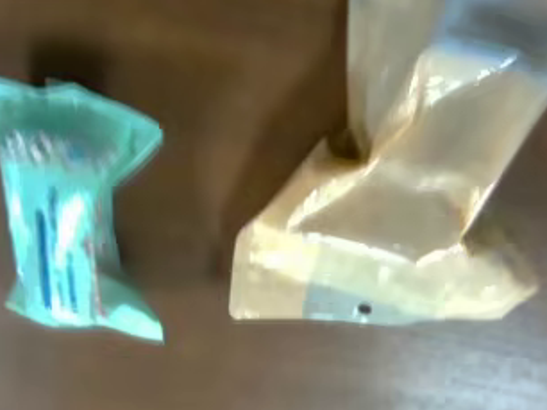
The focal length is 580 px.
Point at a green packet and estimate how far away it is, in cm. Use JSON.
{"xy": [75, 142], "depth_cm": 24.3}
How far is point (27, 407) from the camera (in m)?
0.347
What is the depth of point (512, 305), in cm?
28.6
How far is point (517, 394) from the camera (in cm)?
34.4
